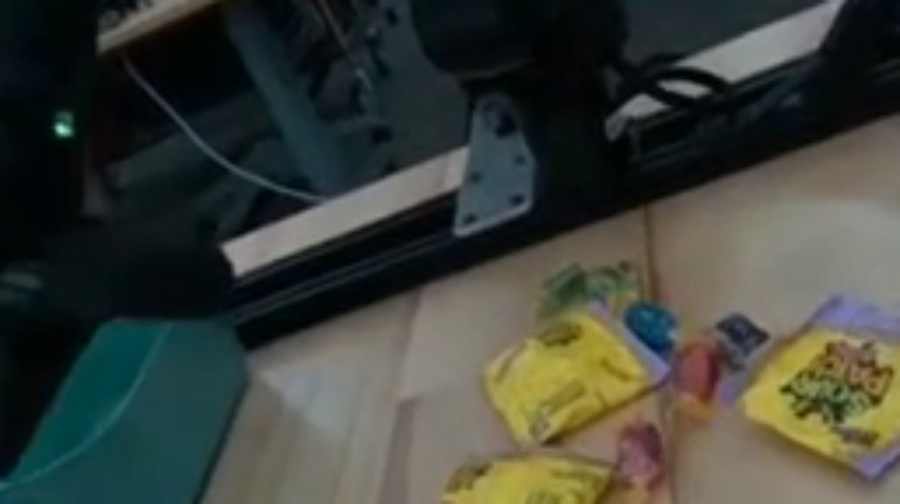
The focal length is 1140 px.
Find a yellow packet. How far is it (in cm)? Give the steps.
Position in the image: (576, 369)
Edge pixels: (502, 414), (631, 337)
Span in the image = sqrt((631 - 502)^2 + (414 - 337)^2) = 150 px
Actual span: about 7.1 cm
Distance from the camera = focal length * actual span / span in the image = 1140 * 7.1 / 150 = 54.0 cm
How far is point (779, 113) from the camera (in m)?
0.610
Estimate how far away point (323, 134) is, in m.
3.066
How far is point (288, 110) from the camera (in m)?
2.978
